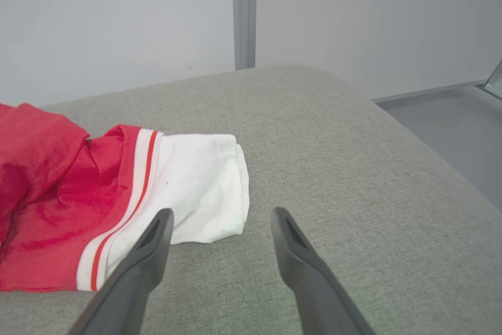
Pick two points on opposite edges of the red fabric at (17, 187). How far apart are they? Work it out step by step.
True size: about 14.2 cm
Opposite edges: (3, 290), (30, 105)
Apparent size = sqrt((30 - 3)^2 + (290 - 105)^2) = 187 px
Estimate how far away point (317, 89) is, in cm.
31.6
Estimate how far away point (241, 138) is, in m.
0.247
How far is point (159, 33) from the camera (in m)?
0.458
